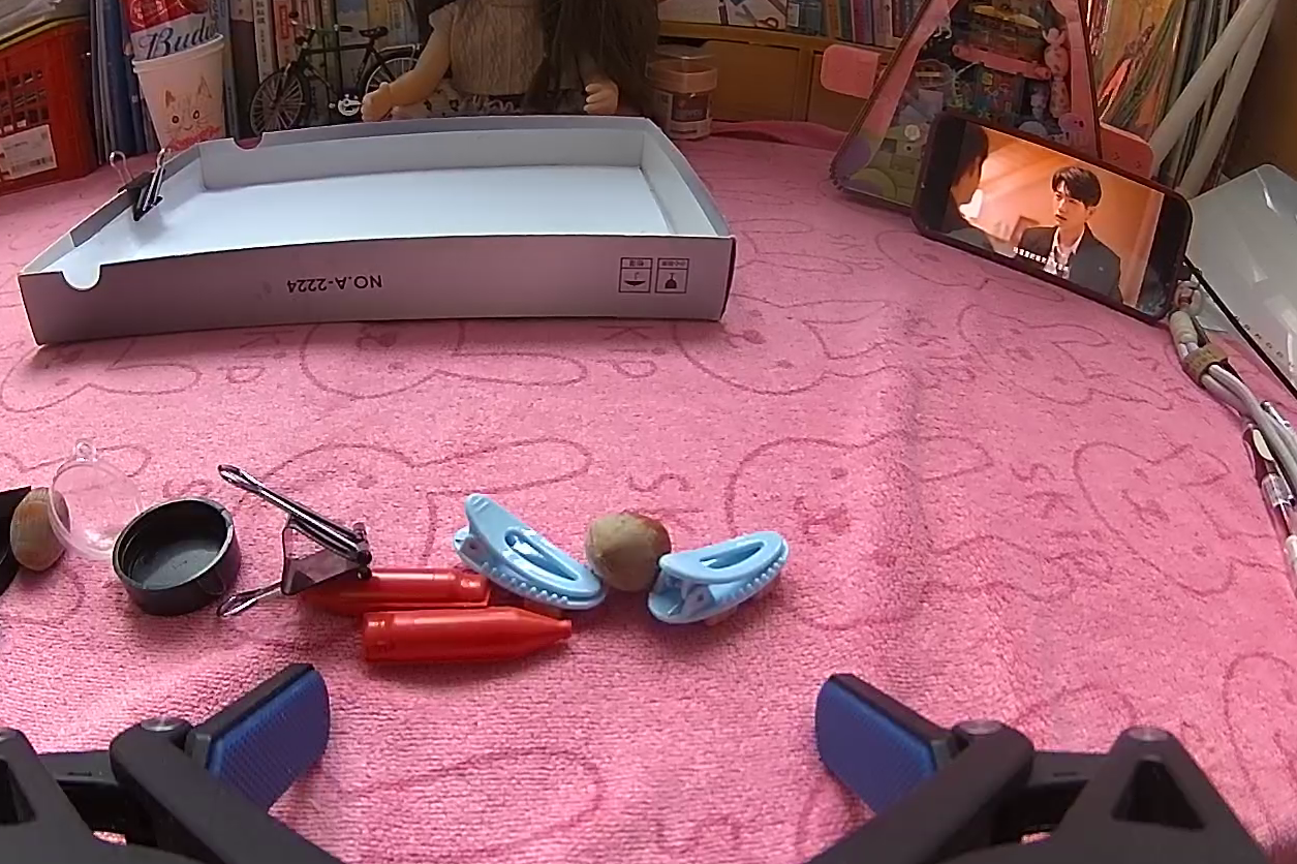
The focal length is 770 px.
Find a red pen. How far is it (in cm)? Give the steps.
Position in the image: (493, 631)
Edge pixels: (363, 640), (570, 630)
Apparent size = √((570 - 363)² + (640 - 630)²) = 207 px
Real size ≈ 4.6 cm
Distance from the camera = focal length · real size / apparent size = 770 · 4.6 / 207 = 17.1 cm
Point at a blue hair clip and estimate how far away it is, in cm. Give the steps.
Position in the image: (516, 557)
Edge pixels: (468, 524), (586, 609)
Apparent size = √((586 - 468)² + (609 - 524)²) = 145 px
Real size ≈ 3.4 cm
Distance from the camera = focal length · real size / apparent size = 770 · 3.4 / 145 = 18.1 cm
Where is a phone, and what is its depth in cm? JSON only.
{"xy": [1084, 225], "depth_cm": 35.2}
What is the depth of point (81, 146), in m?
0.53
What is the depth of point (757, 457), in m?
0.23
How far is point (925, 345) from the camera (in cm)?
29.5
